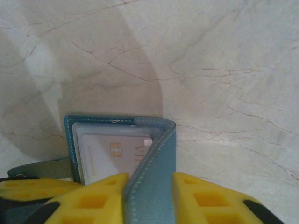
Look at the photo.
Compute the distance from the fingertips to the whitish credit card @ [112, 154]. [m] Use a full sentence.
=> The gap from the gripper tips to the whitish credit card @ [112, 154] is around 0.053 meters.
